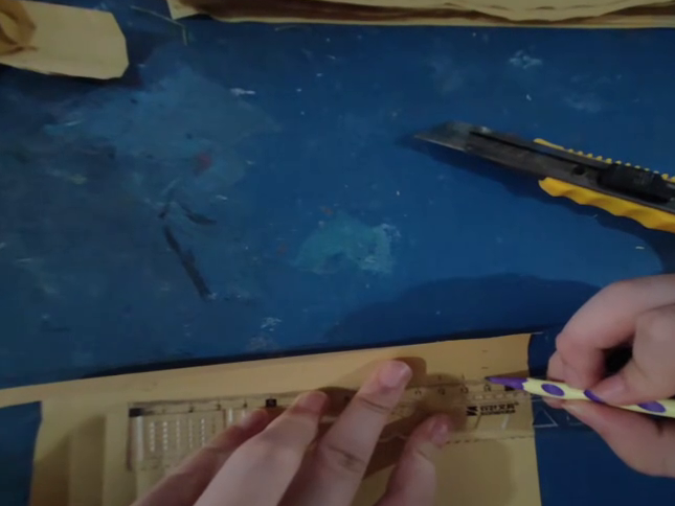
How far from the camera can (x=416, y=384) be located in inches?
5.12

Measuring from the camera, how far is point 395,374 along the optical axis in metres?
0.125

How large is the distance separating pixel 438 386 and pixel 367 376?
0.102 ft

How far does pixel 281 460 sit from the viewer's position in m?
0.087

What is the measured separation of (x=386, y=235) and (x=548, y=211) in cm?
7.6

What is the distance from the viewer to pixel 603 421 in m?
0.085

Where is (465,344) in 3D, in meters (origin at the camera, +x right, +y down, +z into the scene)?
(0.055, 0.052, 0.131)

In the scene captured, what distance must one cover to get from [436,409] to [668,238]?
5.99 inches

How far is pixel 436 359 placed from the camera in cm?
13.1

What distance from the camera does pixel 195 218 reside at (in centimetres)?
15.9

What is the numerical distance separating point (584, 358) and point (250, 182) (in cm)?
15.9

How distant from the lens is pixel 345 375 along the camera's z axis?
0.134 m

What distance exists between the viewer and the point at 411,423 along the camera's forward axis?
0.127 metres

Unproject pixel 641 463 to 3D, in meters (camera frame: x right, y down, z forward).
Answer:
(0.091, 0.085, 0.074)

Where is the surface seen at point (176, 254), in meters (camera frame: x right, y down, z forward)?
(-0.064, 0.002, 0.157)

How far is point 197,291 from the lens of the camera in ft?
0.498
